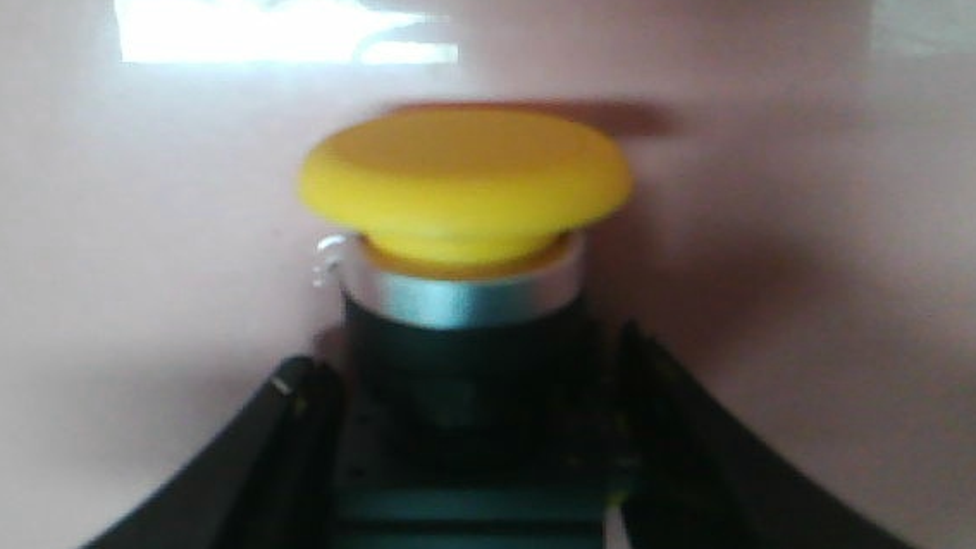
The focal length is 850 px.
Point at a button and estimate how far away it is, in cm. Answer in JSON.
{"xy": [463, 221], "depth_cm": 9.1}
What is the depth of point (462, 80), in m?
0.12
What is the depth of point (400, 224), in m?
0.09
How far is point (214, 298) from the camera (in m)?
0.13
